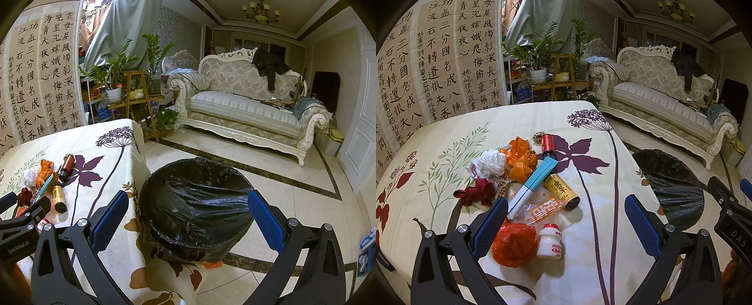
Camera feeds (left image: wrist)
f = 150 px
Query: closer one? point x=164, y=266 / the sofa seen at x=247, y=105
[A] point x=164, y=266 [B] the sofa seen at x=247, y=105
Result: A
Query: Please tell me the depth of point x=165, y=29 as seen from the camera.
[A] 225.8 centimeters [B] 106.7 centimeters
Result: A
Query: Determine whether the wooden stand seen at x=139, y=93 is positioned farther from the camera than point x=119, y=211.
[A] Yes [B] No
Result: A
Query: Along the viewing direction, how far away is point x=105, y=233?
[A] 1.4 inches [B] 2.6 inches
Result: B
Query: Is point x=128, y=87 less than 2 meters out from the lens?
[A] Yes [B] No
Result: A
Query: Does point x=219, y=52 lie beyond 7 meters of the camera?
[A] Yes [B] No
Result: B
